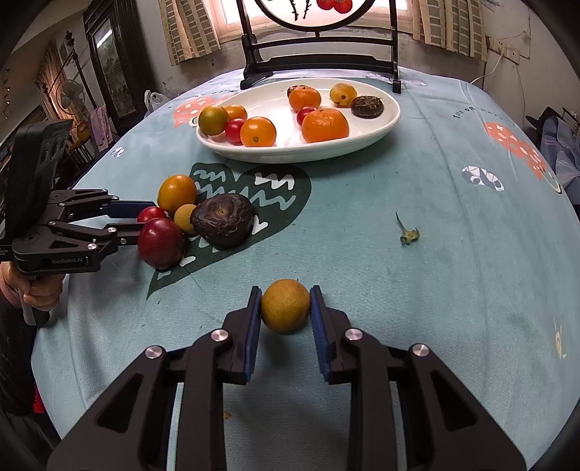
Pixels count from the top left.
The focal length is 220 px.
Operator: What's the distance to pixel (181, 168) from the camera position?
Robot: Approximately 24.7cm.
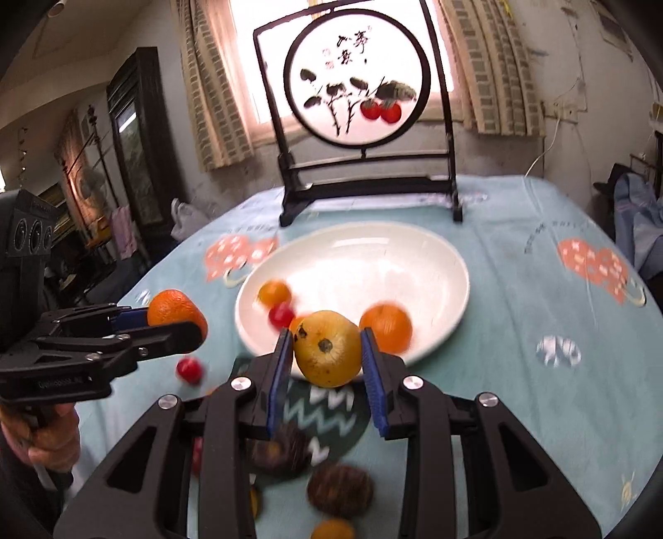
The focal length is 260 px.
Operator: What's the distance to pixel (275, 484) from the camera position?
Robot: Approximately 13.5cm.
